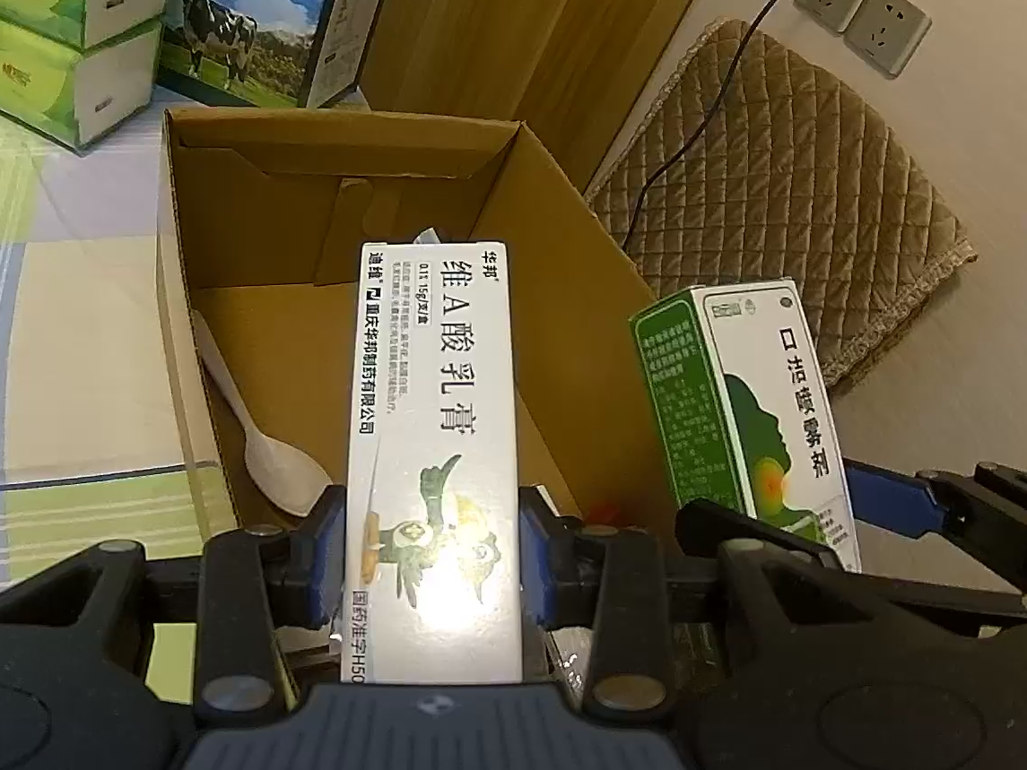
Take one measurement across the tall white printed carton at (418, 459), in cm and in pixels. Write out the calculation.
True span ≈ 3.7 cm
Endpoints: (347, 459), (517, 459)
Span in the image = 517 − 347 = 170 px
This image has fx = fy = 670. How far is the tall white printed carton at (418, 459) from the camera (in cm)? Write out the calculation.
Distance from the camera = focal length × true span / span in the image = 670 × 3.7 / 170 = 14.6 cm
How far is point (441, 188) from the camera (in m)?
0.40
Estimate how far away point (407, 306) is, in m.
0.16
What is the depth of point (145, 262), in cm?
39.7
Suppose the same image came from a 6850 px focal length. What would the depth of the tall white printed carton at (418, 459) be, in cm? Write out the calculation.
Distance from the camera = focal length × true span / span in the image = 6850 × 3.7 / 170 = 149.1 cm
